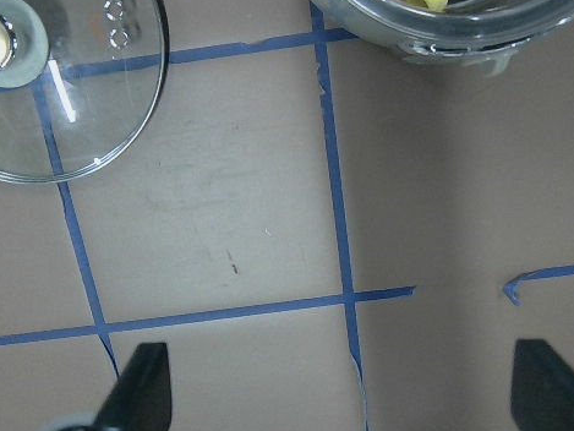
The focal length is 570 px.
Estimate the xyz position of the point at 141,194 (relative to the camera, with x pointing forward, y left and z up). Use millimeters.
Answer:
(513, 130, 19)

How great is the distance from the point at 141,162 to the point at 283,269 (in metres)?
0.160

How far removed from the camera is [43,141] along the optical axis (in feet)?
1.641

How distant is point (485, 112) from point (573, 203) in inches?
4.70

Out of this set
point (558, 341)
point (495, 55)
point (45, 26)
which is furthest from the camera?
point (558, 341)

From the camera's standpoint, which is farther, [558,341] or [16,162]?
[558,341]

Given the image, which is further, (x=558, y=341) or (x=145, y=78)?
(x=558, y=341)

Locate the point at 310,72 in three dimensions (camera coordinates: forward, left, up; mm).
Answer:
(476, -19, 119)

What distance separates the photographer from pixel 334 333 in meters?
0.553

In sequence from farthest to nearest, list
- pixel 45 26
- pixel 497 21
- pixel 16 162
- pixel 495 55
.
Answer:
pixel 16 162 → pixel 45 26 → pixel 495 55 → pixel 497 21

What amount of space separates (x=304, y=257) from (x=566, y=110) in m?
0.260

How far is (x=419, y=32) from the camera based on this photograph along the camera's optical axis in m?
0.338

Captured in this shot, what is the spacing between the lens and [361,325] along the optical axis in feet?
1.803

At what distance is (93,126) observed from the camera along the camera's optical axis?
0.495 meters

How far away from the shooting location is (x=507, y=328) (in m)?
0.547

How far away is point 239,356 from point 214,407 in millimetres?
64

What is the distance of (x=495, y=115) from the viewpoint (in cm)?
48.3

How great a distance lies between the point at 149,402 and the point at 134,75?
401mm

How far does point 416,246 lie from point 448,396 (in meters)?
0.167

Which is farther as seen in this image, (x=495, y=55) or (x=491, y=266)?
(x=491, y=266)

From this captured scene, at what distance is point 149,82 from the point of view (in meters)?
0.482

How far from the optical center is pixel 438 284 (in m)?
0.534

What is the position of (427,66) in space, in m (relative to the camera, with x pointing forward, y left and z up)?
(0.472, -0.116, 0.123)
